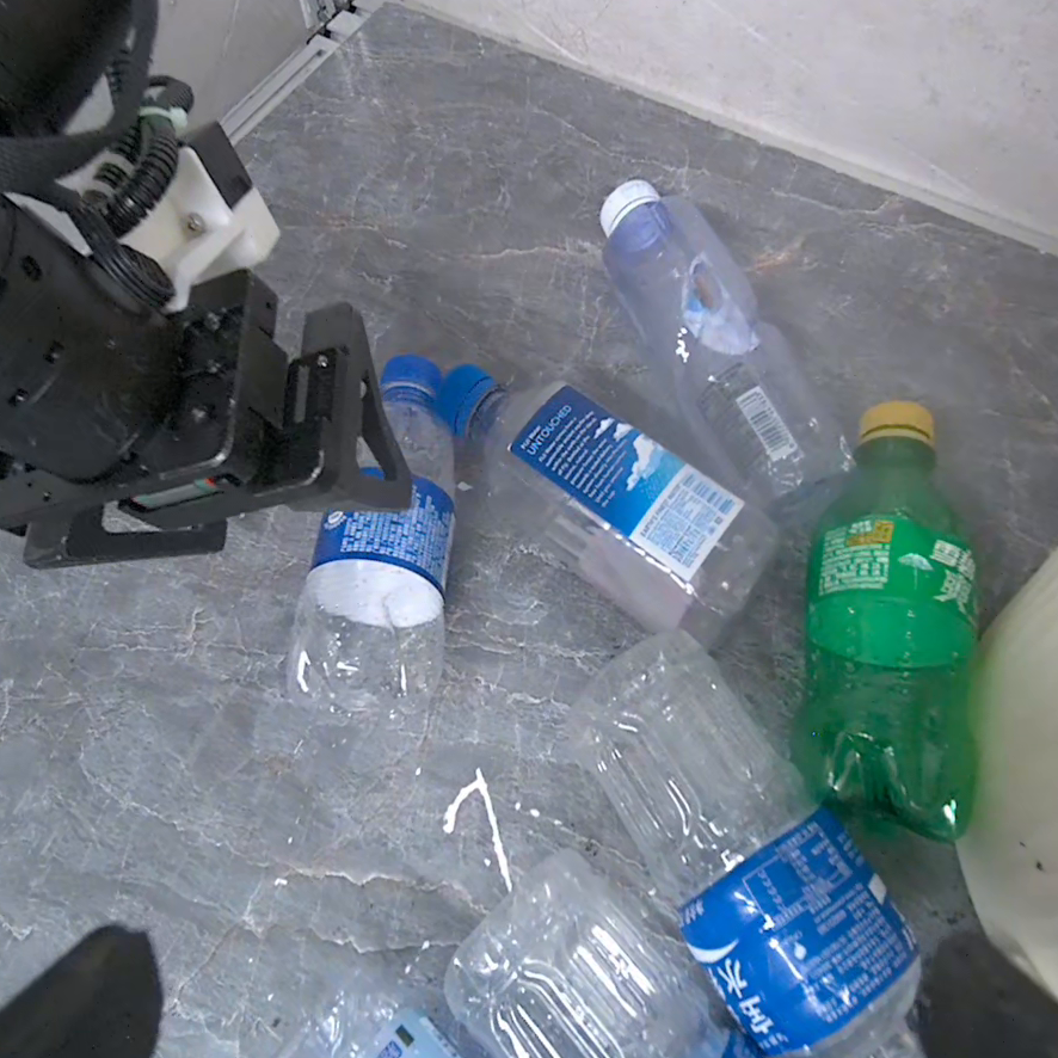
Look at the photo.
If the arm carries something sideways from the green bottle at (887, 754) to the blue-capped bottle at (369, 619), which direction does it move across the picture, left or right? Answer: Left.
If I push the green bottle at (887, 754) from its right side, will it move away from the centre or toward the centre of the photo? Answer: Toward the centre.
